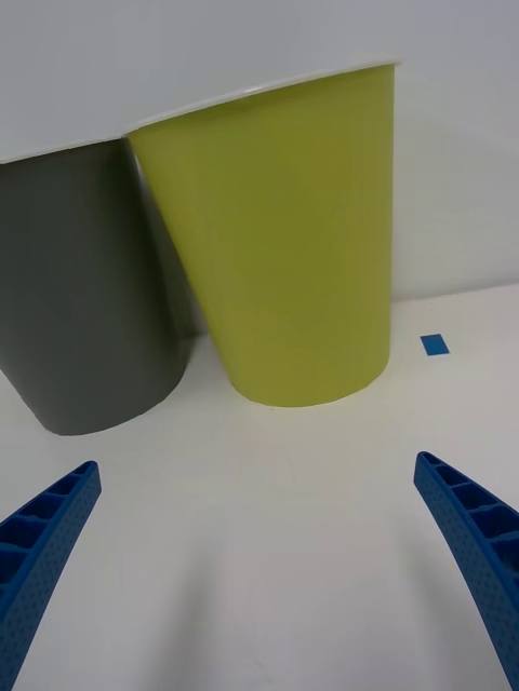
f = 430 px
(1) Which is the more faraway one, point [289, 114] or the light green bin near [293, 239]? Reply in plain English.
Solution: The more distant is the light green bin near [293, 239].
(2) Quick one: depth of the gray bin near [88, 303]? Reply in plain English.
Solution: Roughly 0.332 m.
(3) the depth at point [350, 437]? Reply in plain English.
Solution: 0.308 m from the camera.
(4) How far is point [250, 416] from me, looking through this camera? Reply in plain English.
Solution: About 0.358 m.
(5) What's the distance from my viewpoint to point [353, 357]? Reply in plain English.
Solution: Estimated at 0.338 m.
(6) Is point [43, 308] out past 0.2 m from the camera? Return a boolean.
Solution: true
